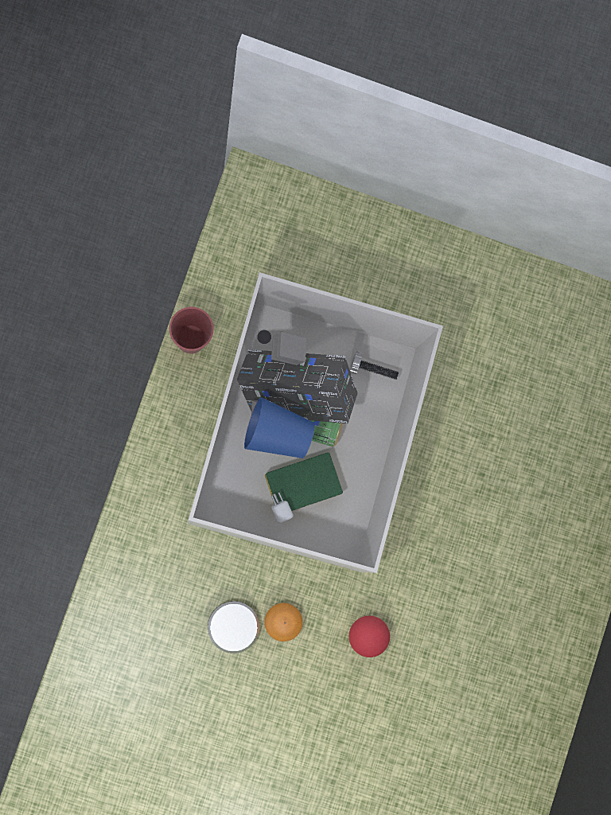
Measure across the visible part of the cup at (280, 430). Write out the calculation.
Real span ≈ 7.1 cm
Endpoints: (273, 453), (287, 410)
Span in the image = √((287 − 273)² + (453 − 410)²) = 45 px
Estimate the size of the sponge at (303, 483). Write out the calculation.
Real span ≈ 11.4 cm
Endpoints: (270, 494), (335, 473)
Span in the image = √((335 − 270)² + (494 − 473)²) = 68 px
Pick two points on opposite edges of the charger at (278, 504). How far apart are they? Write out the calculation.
Real span ≈ 5.0 cm
Endpoints: (274, 493), (286, 520)
Span in the image = √((286 − 274)² + (520 − 493)²) = 30 px
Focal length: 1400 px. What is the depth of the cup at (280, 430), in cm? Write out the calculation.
Depth = focal length × real span / span in the image = 1400 × 7.1 / 45 = 220.9 cm
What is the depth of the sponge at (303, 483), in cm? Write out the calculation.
Depth = focal length × real span / span in the image = 1400 × 11.4 / 68 = 234.7 cm
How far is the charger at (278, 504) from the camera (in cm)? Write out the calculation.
Depth = focal length × real span / span in the image = 1400 × 5.0 / 30 = 233.3 cm
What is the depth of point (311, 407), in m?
2.251
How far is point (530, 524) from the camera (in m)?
2.399
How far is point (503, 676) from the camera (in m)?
2.367
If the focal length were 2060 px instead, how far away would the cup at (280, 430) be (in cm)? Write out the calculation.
Depth = focal length × real span / span in the image = 2060 × 7.1 / 45 = 325.0 cm
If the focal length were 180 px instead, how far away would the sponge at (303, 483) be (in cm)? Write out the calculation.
Depth = focal length × real span / span in the image = 180 × 11.4 / 68 = 30.2 cm
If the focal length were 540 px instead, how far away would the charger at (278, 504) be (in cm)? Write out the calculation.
Depth = focal length × real span / span in the image = 540 × 5.0 / 30 = 90.0 cm
